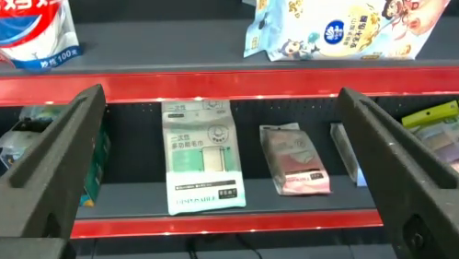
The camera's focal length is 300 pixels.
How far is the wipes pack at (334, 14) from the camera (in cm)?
38.2
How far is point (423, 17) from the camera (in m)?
0.385
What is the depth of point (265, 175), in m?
0.763
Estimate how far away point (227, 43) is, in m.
0.451
